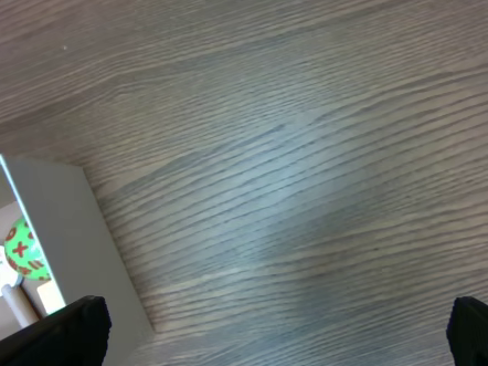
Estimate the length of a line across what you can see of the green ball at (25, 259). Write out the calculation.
Actual size ≈ 4.8 cm
Opposite edges: (12, 227), (34, 279)
Apparent size = √((34 − 12)² + (279 − 227)²) = 56 px
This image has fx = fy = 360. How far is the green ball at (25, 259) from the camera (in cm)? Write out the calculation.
Depth = focal length × actual size / apparent size = 360 × 4.8 / 56 = 30.9 cm
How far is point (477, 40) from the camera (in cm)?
34.5
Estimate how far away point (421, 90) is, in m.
0.35
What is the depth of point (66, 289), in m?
0.26
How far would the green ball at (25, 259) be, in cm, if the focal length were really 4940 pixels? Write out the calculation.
Depth = focal length × actual size / apparent size = 4940 × 4.8 / 56 = 423.4 cm
